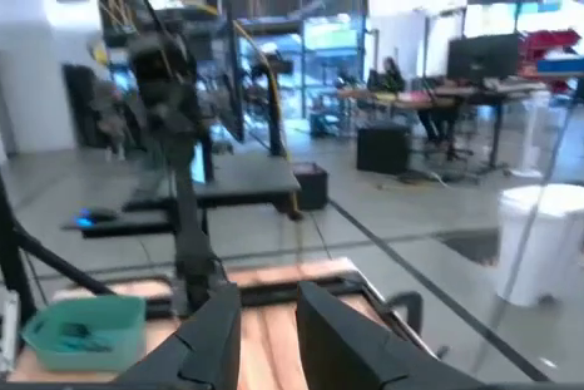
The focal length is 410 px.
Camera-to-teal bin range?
81.8 cm

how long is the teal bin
21.5 cm

